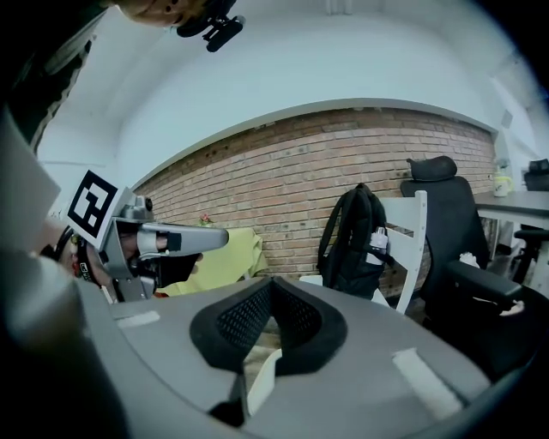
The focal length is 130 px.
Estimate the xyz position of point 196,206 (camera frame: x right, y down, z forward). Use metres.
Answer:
(-0.670, -0.074, 1.008)

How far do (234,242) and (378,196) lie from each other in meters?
0.87

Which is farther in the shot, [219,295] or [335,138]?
[335,138]

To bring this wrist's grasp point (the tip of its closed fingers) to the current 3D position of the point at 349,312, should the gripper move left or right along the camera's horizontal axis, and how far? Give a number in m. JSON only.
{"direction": "right", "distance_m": 0.047}

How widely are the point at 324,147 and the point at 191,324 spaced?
89.1cm

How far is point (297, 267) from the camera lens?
0.83m

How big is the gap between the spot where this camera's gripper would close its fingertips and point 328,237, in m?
0.61

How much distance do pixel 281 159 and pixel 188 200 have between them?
884mm

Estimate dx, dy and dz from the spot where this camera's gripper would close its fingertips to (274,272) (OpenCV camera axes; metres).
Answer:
(0.004, 0.356, 0.772)

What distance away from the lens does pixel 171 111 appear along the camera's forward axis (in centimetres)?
85.2

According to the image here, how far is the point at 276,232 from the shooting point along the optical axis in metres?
0.85

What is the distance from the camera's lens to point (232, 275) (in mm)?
553

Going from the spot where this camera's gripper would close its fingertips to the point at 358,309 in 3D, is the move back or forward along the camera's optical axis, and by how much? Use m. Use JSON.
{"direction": "back", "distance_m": 0.052}

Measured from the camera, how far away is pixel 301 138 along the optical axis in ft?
2.45

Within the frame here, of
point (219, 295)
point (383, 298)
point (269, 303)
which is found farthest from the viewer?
point (383, 298)

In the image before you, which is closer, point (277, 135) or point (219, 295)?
point (219, 295)

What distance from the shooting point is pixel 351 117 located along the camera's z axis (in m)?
0.65

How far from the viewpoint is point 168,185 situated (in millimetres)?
1100

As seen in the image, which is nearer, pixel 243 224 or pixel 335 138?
pixel 335 138

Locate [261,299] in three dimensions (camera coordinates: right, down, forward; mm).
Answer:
(-11, 63, 86)

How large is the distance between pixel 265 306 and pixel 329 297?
0.167ft

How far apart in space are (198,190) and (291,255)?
2.965ft

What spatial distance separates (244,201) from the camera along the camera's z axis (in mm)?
886

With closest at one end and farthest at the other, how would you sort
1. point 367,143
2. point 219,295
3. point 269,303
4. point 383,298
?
point 219,295 < point 269,303 < point 383,298 < point 367,143

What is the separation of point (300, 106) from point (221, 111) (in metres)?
0.54

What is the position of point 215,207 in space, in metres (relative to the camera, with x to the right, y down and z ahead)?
(-0.463, -0.061, 0.954)

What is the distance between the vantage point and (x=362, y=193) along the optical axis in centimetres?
45.1
